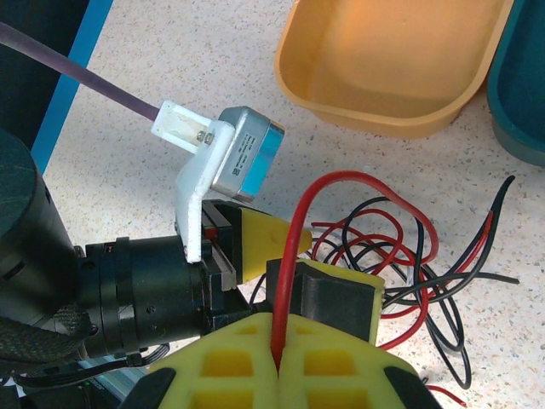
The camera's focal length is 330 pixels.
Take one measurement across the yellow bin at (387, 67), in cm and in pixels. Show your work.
Real span ~ 15.7 cm
Edges: (275, 69), (488, 69)
Span in pixels = 488 - 275 = 213 px
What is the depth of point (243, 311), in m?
0.153
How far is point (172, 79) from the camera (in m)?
0.425
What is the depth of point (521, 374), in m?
0.237
